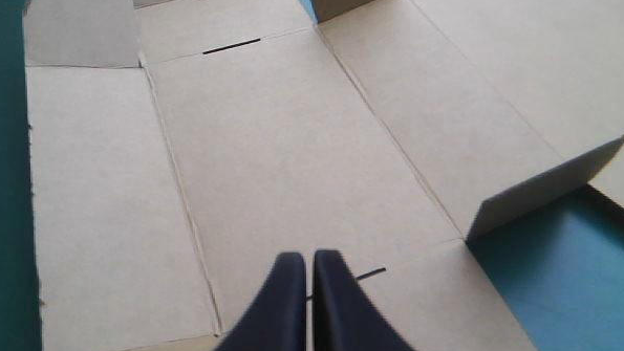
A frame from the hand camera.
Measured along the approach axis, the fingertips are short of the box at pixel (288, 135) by 31 cm.
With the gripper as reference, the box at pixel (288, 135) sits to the left.
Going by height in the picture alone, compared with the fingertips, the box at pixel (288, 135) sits higher.
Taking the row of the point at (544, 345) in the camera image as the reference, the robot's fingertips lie above it.
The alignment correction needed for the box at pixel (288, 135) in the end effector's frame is 1 cm left and 7 cm down.
